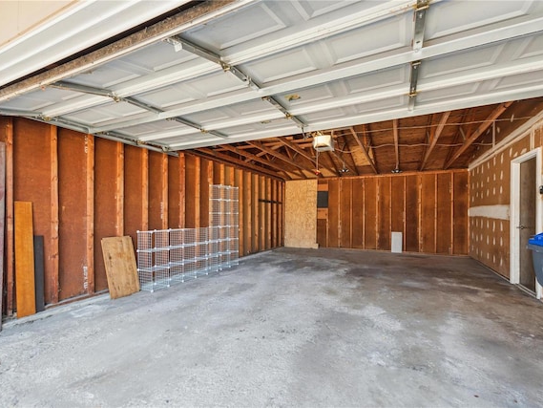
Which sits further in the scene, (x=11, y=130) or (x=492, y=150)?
(x=492, y=150)

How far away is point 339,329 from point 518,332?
6.20 ft

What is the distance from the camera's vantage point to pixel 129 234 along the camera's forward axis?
4430mm

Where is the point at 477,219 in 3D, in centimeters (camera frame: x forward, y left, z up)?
(628, -561, -42)

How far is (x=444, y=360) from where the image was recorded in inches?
79.3

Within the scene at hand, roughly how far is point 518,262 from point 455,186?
4.18m

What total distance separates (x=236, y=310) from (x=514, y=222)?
4985 mm

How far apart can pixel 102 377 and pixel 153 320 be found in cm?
104

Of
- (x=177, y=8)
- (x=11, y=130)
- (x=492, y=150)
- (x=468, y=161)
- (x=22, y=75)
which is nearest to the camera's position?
(x=177, y=8)

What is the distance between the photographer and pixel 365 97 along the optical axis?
252cm

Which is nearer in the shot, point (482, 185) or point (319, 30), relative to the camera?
point (319, 30)

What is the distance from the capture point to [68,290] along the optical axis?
12.0 feet

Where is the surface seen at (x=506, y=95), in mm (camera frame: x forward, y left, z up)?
(2412, -2468, 1141)

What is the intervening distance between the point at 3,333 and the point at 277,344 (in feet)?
9.89

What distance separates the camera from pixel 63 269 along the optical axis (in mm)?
3626

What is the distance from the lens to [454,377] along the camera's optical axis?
1.80 meters

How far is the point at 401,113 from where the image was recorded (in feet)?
9.48

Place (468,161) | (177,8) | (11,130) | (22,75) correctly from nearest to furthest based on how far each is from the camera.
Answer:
(177,8)
(22,75)
(11,130)
(468,161)

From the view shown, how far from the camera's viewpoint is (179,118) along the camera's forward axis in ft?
10.9

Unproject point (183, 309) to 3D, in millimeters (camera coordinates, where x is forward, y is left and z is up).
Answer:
(3343, 1167, -1414)

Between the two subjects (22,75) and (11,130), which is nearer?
(22,75)

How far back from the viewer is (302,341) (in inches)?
94.5

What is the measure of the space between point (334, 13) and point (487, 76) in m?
1.59
